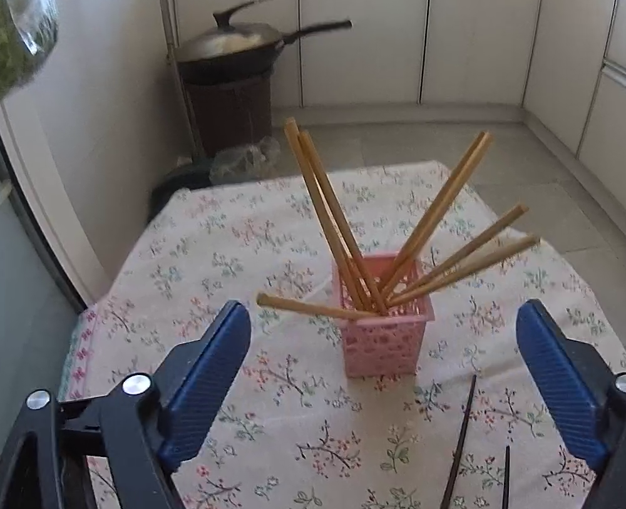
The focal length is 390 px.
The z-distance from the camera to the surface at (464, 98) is 121.1 cm.
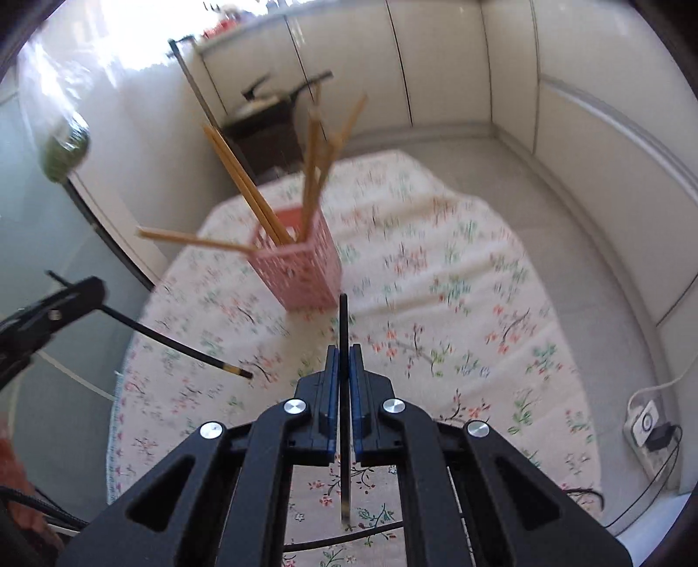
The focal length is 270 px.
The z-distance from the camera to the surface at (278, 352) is 29.3 cm.
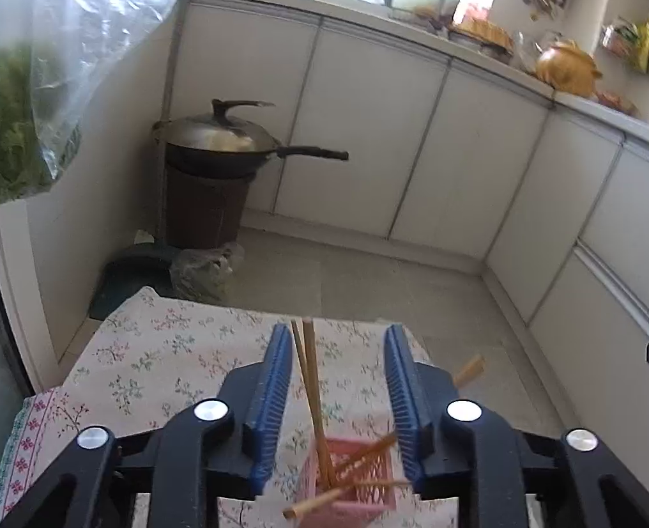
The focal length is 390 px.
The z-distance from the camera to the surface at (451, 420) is 7.8 cm.
